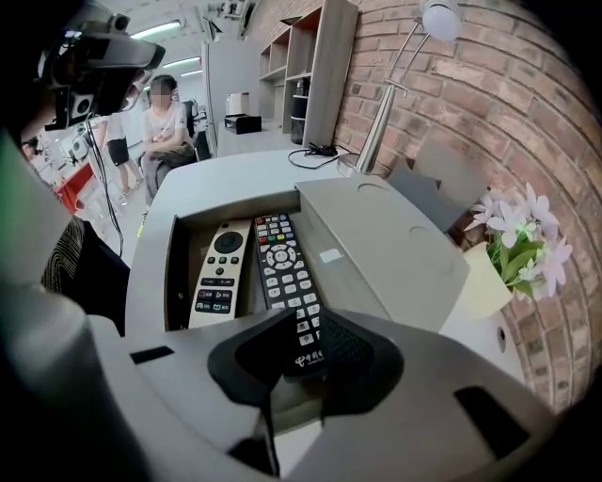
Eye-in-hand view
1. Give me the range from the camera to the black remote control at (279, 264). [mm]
142 millimetres
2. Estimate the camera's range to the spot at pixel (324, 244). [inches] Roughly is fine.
7 inches
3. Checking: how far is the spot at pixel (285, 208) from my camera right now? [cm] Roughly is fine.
21 centimetres
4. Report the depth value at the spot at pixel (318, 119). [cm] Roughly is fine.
44 centimetres
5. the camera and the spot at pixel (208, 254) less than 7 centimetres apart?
no
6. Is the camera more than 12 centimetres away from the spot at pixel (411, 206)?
yes
